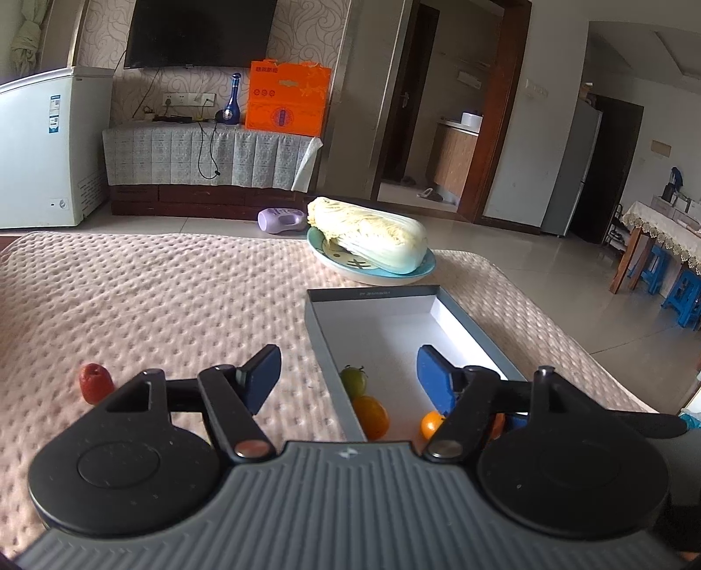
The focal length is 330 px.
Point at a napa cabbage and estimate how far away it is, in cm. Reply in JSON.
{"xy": [373, 233], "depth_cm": 46.8}
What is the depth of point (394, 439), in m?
0.242
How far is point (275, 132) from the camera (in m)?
1.557
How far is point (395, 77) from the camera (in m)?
1.860
